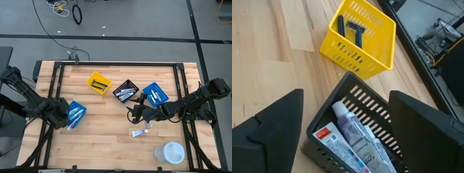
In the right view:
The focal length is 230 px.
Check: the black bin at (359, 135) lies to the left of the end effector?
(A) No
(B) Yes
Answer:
A
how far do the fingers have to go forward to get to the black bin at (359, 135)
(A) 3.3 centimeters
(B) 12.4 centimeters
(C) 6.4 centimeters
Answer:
B
